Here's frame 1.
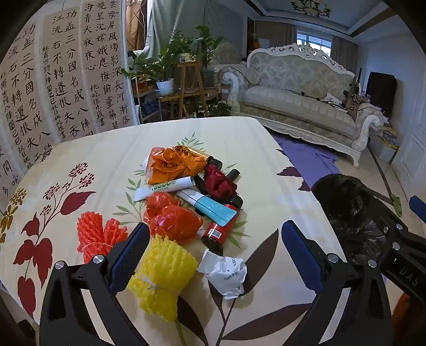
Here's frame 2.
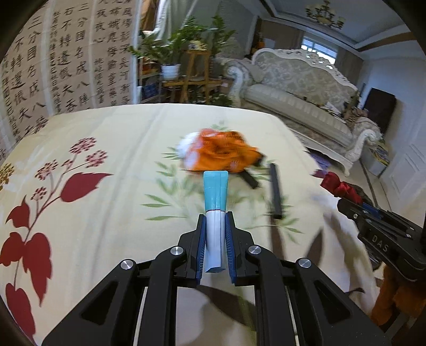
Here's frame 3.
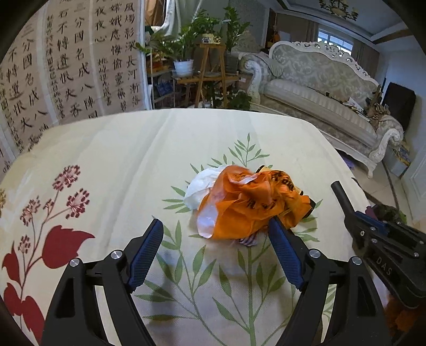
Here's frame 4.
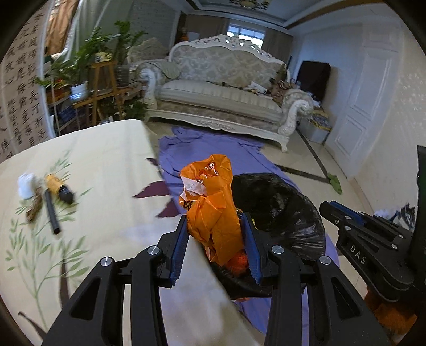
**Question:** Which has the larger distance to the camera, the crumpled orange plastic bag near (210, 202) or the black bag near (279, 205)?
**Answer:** the black bag

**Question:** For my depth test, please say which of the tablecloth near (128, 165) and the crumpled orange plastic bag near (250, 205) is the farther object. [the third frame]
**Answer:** the tablecloth

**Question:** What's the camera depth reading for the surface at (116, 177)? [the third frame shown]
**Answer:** ~0.171 m

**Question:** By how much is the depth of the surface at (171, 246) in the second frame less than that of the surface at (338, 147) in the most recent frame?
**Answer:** 1.732 m

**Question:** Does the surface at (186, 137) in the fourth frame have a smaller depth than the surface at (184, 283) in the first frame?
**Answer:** no

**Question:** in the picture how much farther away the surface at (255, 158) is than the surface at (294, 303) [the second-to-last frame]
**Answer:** ~0.119 m

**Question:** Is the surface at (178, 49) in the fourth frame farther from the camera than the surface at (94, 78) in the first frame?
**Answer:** yes

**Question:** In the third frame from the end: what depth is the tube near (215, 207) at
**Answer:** ~0.124 m

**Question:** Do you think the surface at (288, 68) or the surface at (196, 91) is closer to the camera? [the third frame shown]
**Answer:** the surface at (196, 91)

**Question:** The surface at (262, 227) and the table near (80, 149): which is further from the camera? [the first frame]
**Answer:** the table near (80, 149)

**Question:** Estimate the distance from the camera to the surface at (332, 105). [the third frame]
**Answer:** ~1.103 m

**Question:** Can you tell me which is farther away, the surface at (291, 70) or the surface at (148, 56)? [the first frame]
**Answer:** the surface at (291, 70)

